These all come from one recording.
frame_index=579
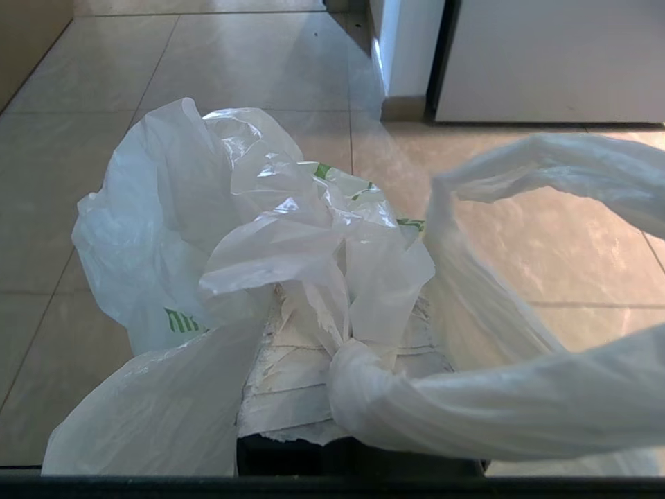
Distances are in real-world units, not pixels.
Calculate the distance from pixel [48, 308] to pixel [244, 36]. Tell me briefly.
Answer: Best guess: 44.0 in.
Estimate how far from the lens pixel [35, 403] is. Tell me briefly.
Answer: I'd say 28.5 in.
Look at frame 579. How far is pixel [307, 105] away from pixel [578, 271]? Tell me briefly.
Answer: Around 31.3 in, point to point.
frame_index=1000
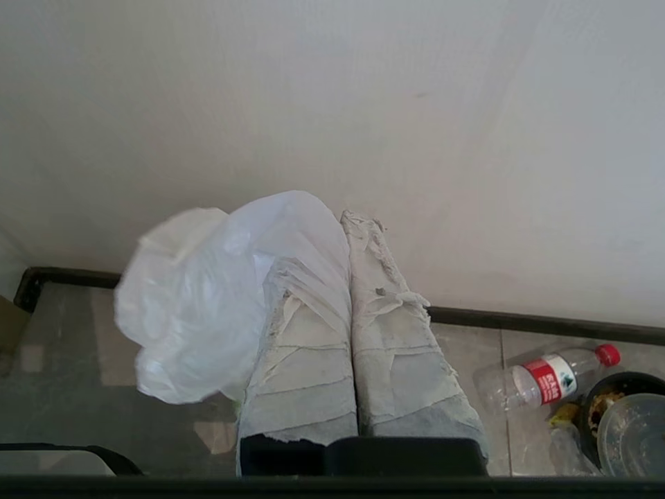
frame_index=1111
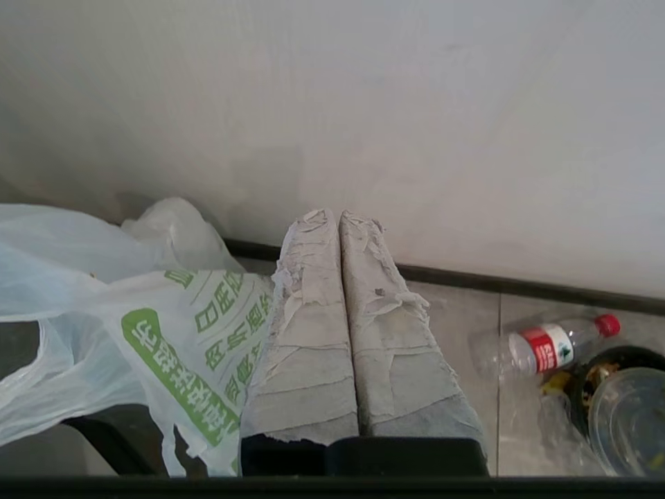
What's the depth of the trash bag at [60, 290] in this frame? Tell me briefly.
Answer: Roughly 11.9 in.
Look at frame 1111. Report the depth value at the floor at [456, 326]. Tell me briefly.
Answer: Close to 27.5 in.
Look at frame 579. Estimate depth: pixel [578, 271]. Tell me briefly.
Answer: It's about 36.9 in away.
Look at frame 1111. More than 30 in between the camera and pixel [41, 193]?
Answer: No
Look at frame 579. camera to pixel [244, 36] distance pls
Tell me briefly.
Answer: Roughly 59.7 in.
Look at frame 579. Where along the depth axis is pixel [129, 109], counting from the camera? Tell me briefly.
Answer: About 49.0 in.
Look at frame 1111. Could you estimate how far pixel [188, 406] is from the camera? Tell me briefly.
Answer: It's about 15.1 in away.
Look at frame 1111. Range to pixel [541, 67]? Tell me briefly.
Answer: Somewhere near 12.0 in.
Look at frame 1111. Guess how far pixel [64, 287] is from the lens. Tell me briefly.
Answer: Approximately 12.0 in.
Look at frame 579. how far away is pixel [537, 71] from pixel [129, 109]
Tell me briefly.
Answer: They're about 42.4 in apart.
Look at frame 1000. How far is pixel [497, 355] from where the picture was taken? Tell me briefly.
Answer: The camera is 28.6 in from pixel [497, 355].
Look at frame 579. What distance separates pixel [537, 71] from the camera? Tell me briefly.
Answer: Pixel [537, 71] sits about 43.0 in away.
